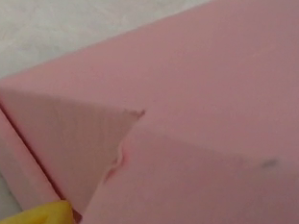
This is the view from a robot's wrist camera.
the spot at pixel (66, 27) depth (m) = 0.236
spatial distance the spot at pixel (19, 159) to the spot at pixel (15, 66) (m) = 0.100
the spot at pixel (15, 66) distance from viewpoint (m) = 0.206
